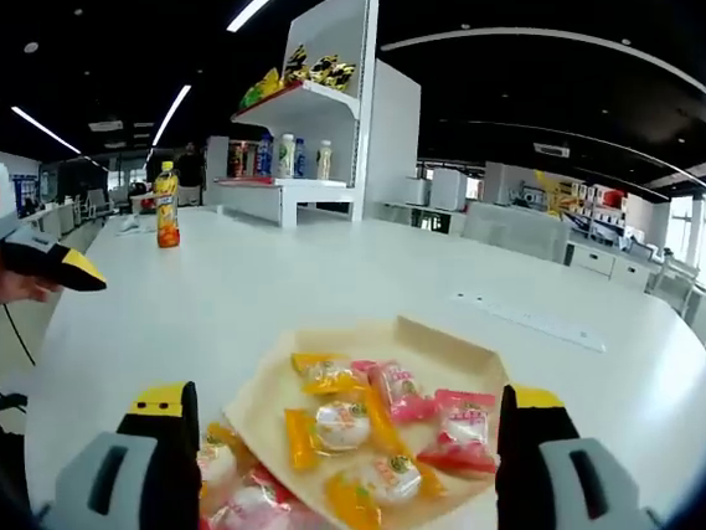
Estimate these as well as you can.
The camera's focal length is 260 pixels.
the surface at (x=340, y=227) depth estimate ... 0.943 m
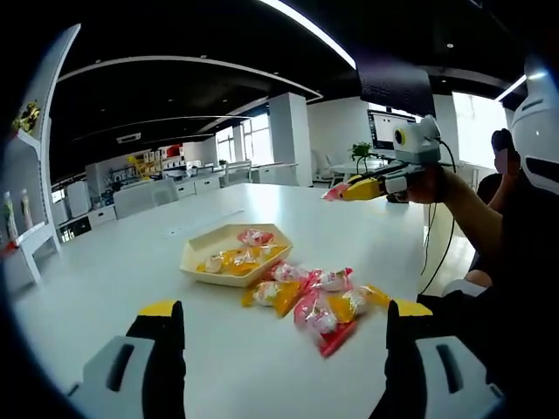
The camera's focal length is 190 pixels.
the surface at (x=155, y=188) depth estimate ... 0.955 m
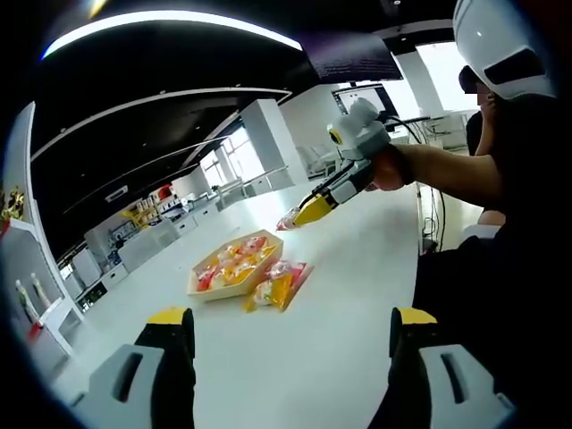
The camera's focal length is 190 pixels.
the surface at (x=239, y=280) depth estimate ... 0.288 m
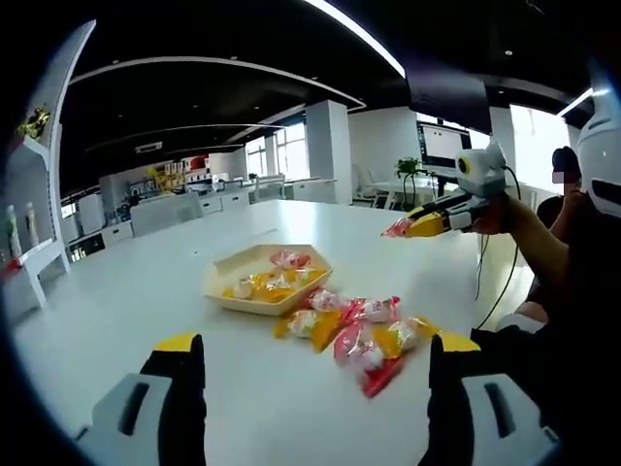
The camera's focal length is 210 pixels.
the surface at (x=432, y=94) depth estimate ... 0.620 m
